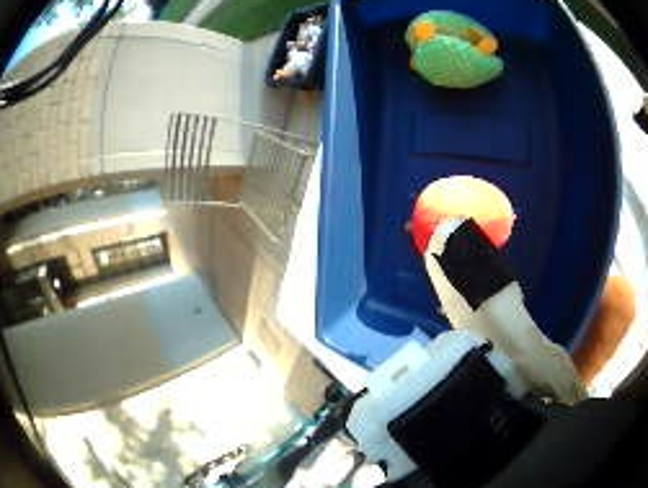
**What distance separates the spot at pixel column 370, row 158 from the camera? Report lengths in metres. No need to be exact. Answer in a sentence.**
Along the camera's viewing axis, the spot at pixel column 370, row 158 is 0.20 metres out.

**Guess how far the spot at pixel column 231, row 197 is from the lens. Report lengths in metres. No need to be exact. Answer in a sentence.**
Seen from the camera, the spot at pixel column 231, row 197 lies at a depth of 2.15 metres.

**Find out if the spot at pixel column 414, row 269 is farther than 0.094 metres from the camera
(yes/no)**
yes

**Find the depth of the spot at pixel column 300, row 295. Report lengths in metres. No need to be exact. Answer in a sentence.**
The spot at pixel column 300, row 295 appears at a camera distance of 0.38 metres.

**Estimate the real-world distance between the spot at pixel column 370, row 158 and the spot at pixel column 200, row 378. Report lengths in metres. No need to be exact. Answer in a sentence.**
Measured point to point, the spot at pixel column 370, row 158 and the spot at pixel column 200, row 378 are 3.66 metres apart.

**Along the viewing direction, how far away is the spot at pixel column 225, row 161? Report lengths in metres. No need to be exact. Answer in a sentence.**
From where the picture was taken, the spot at pixel column 225, row 161 is about 1.15 metres away.

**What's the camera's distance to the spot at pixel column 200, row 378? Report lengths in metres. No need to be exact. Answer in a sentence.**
Relative to the camera, the spot at pixel column 200, row 378 sits at a depth of 2.37 metres.

